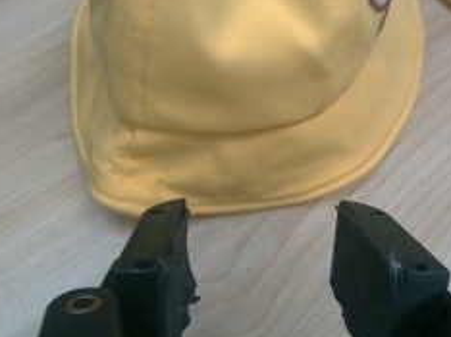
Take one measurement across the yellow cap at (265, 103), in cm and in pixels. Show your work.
Actual size ≈ 17.3 cm
Edges: (72, 103), (413, 103)
Apparent size = 413 - 72 = 341 px
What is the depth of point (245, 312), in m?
0.176
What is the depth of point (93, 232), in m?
0.192
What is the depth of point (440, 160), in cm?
20.0
